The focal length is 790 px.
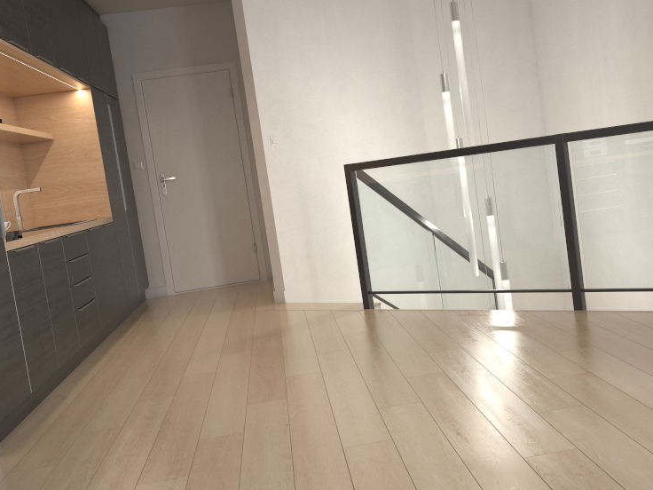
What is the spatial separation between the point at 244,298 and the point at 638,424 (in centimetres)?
451

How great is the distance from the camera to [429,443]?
8.89 ft

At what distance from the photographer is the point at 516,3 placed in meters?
7.71

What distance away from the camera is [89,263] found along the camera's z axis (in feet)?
17.7

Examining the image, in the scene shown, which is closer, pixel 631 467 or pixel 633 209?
pixel 631 467

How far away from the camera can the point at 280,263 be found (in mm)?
6156

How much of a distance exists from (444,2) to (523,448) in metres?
5.99

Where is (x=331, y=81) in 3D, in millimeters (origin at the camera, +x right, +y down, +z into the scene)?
(43, -1399, 6711)

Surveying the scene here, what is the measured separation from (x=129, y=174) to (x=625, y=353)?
5266 mm

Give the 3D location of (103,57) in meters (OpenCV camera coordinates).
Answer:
(-1.97, -1.66, 7.04)

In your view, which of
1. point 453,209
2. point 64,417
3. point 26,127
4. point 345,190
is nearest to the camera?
point 64,417

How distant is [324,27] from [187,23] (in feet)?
5.11

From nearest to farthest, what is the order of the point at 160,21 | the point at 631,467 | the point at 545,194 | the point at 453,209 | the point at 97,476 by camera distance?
the point at 631,467
the point at 97,476
the point at 545,194
the point at 453,209
the point at 160,21

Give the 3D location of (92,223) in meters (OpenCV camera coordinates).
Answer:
(-1.66, -0.16, 5.69)

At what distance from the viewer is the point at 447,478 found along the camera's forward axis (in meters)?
2.40

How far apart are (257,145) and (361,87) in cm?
140

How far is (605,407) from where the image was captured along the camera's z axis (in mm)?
2786

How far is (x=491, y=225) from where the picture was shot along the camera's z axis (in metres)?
4.70

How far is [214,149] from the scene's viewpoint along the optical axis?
7.62 m

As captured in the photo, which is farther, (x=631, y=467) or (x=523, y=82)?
(x=523, y=82)

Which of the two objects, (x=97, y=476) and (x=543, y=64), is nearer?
(x=97, y=476)

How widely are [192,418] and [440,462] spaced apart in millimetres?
1311

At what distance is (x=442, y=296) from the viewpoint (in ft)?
20.1
